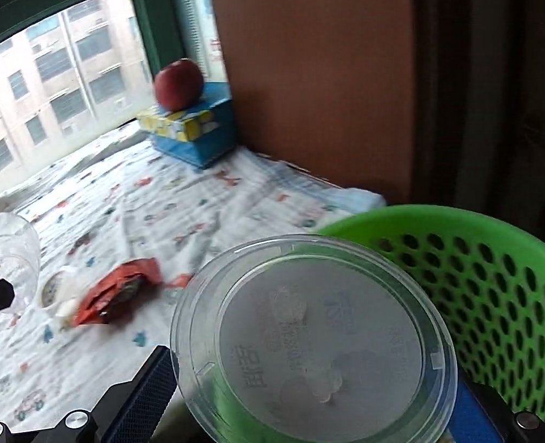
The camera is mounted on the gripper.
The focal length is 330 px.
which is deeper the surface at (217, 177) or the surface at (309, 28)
The surface at (217, 177).
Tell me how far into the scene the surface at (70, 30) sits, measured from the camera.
61.6 centimeters.
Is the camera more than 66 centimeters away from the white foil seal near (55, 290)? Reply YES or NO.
NO.
